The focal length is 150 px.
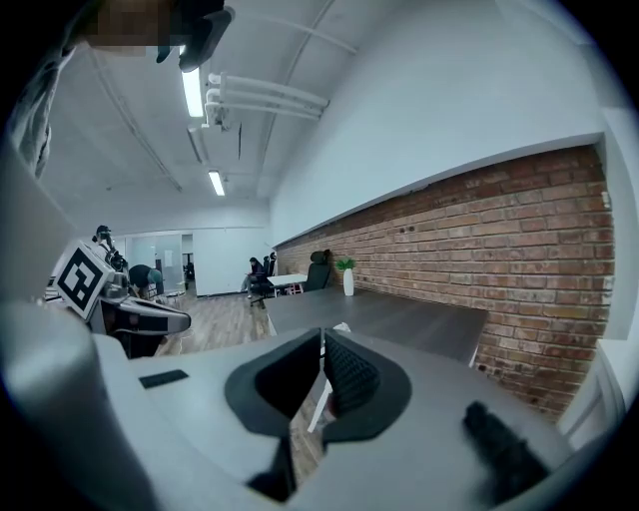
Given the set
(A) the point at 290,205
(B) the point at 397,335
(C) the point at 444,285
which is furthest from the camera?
(A) the point at 290,205

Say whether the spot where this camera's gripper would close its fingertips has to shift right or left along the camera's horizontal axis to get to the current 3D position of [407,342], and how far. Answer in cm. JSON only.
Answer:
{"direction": "right", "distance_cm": 30.4}

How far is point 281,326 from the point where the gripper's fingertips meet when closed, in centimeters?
65.7

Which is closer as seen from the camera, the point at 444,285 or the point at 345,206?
the point at 444,285

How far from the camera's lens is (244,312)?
2770 mm

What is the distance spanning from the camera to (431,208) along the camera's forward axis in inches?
28.62

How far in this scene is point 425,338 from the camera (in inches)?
17.07

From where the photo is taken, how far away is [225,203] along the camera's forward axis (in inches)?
161.28

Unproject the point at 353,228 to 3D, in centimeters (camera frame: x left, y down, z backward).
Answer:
(-29.2, -25.3, -135.5)

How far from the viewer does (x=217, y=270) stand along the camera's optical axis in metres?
3.94

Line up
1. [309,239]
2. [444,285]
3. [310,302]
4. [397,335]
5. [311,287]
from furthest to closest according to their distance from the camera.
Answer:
[309,239]
[311,287]
[310,302]
[444,285]
[397,335]

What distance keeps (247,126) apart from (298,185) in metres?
1.38

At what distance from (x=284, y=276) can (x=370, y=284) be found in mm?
1610

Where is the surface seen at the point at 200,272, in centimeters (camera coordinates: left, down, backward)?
(362.2, 52.1, -373.4)

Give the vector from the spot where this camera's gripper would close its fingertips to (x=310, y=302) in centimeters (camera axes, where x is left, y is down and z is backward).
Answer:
(7.8, 27.6, -90.3)

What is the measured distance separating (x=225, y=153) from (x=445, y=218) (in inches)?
124.07

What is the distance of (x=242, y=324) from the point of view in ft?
7.30

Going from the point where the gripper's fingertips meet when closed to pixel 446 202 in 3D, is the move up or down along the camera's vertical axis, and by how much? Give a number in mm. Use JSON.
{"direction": "up", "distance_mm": 339}

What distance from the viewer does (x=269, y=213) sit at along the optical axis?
4.63 meters

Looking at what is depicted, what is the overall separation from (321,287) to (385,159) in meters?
1.25

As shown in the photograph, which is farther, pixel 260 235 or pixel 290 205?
pixel 260 235

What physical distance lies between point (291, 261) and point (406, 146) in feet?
9.52

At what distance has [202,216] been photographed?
3.81m

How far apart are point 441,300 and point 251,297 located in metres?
4.06

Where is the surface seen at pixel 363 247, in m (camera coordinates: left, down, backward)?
(-0.355, -0.072, -1.254)

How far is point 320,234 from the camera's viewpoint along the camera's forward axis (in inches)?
75.83

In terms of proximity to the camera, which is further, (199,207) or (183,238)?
(183,238)
